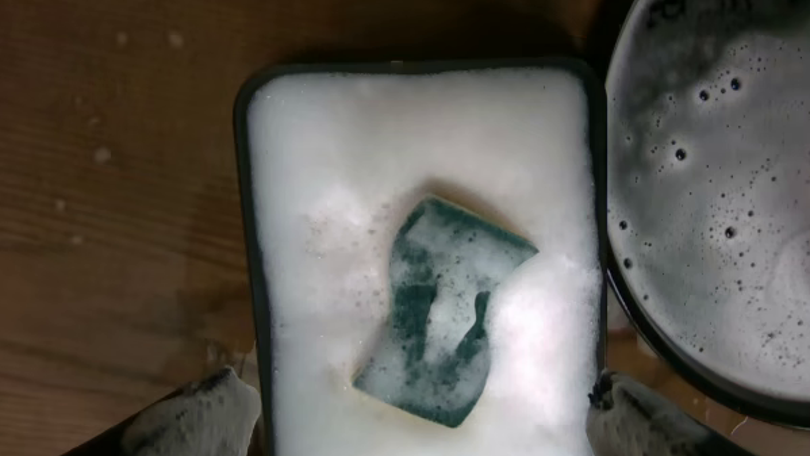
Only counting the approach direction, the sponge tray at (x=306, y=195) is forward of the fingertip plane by fifteen centimetres.
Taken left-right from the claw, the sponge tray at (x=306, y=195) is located six centimetres to the left.
